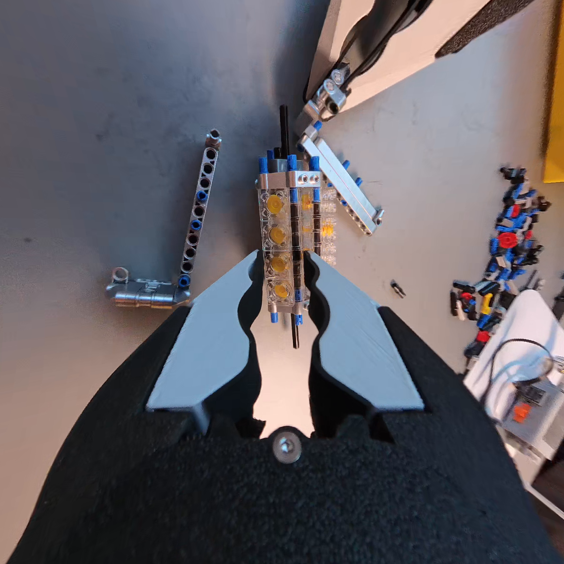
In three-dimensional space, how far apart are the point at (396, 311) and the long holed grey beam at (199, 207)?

0.184 m

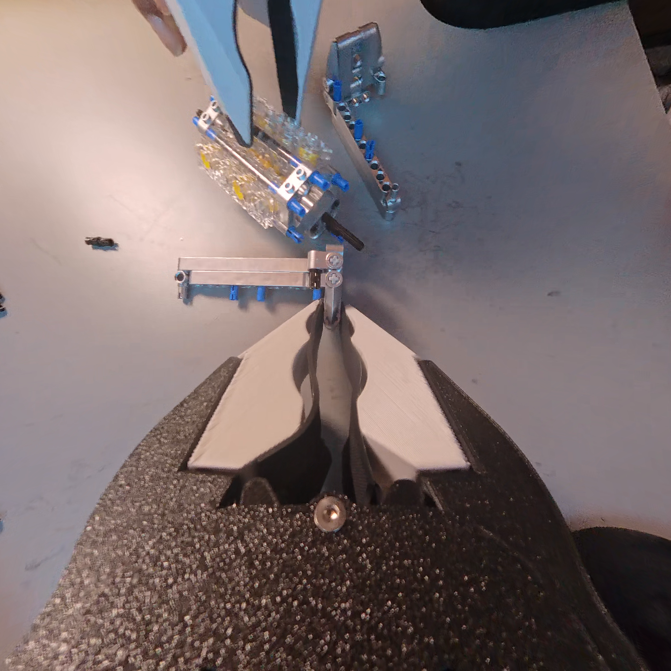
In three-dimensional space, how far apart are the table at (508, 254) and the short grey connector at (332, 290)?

0.110 m

